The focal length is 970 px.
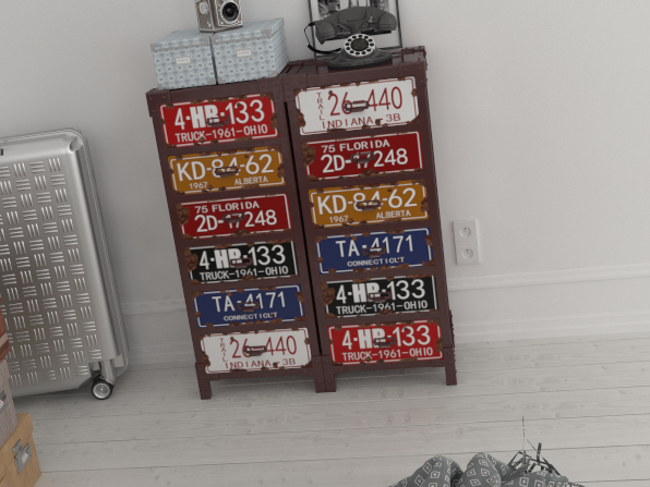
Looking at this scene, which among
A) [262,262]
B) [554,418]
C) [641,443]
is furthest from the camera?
[262,262]

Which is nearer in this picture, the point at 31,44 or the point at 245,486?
the point at 245,486

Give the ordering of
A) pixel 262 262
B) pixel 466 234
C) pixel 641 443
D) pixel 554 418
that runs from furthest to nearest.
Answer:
pixel 466 234
pixel 262 262
pixel 554 418
pixel 641 443

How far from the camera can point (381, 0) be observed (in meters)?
2.71

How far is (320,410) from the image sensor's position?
108 inches

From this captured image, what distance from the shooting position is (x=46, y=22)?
9.32 ft

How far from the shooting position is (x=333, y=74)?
8.29 feet

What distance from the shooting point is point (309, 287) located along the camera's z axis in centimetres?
274

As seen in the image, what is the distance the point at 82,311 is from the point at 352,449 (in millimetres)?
921

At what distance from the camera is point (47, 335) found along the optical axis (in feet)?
9.47

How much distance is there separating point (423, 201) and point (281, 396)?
28.6 inches

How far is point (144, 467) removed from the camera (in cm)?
258

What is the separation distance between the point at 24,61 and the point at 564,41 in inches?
62.9

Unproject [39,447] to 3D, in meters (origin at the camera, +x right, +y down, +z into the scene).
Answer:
(-0.81, 0.58, 2.75)

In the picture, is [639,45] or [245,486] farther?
[639,45]

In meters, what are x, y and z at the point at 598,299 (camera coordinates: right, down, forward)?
(0.82, 0.17, 2.96)

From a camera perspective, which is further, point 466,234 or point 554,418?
point 466,234

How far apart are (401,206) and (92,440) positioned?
3.59 feet

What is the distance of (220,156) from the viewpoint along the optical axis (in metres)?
2.64

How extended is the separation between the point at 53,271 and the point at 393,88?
1132 mm

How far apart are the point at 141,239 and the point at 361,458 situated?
103 centimetres

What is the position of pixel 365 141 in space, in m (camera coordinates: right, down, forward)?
(0.11, -0.27, 2.58)

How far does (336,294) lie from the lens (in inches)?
108
